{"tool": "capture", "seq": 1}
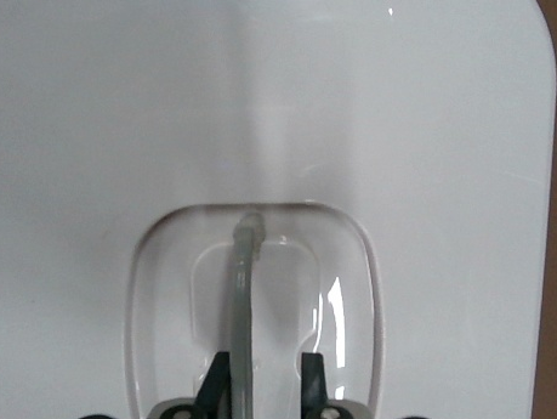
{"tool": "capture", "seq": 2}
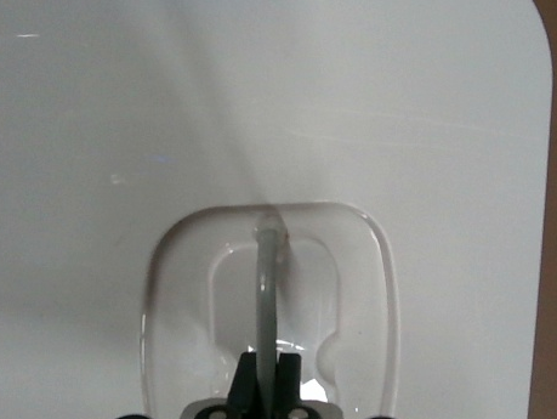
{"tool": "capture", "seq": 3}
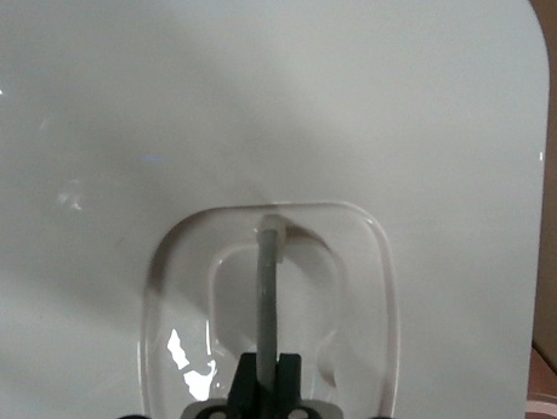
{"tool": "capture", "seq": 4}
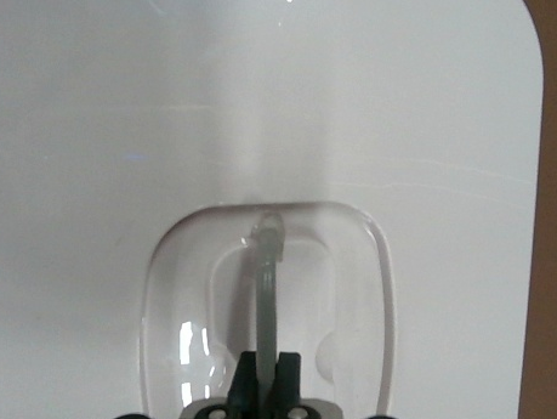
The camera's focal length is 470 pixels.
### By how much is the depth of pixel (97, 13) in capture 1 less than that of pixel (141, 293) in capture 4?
2.5 centimetres

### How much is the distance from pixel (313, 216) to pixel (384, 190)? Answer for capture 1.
2.8 centimetres

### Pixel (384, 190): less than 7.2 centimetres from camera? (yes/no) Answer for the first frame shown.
No

